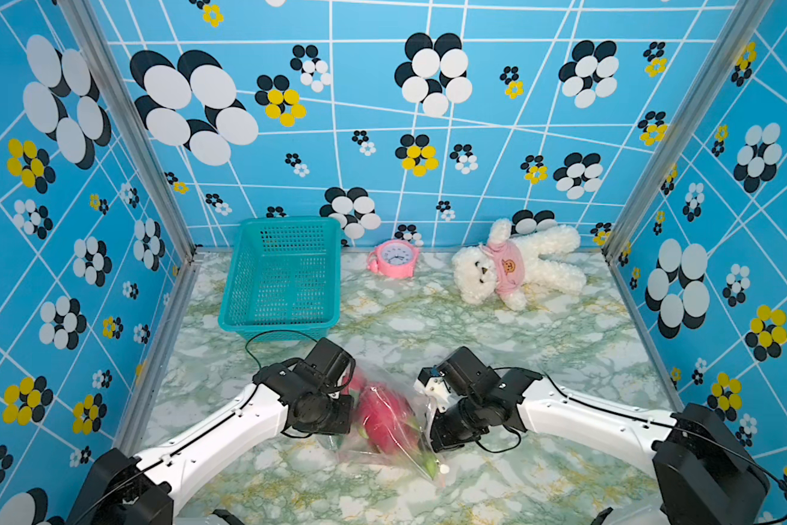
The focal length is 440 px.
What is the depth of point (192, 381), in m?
0.980
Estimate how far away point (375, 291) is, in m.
1.140
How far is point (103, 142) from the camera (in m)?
0.891
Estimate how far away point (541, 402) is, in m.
0.579
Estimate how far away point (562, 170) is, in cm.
108.0
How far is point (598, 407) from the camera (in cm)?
52.8
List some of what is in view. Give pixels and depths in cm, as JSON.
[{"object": "pink alarm clock", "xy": [393, 258], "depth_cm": 117.8}]
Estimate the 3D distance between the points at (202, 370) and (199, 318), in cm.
14.5
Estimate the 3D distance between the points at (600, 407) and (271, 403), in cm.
40.0
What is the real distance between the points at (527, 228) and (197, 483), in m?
1.040
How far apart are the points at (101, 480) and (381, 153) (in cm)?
85.3
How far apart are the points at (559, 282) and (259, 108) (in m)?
0.804
